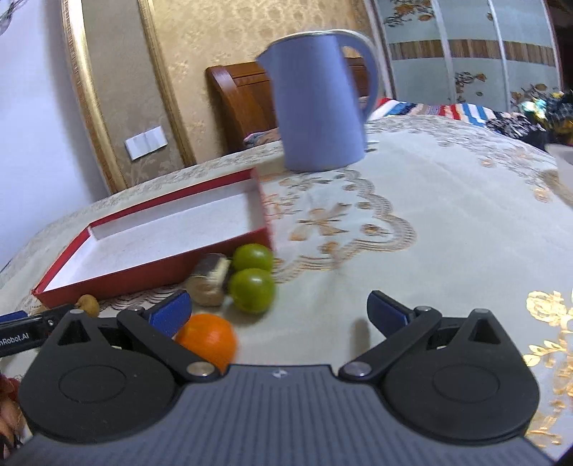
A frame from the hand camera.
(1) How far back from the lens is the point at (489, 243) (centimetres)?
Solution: Roughly 18cm from the viewpoint.
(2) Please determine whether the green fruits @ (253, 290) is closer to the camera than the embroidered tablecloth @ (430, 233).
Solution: yes
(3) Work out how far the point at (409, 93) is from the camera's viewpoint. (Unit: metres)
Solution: Roughly 2.98m from the viewpoint.
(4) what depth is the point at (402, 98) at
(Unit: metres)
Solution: I'd estimate 3.08m.
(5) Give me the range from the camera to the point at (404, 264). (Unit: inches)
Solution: It's 8in away.
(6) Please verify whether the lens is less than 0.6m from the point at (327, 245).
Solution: yes
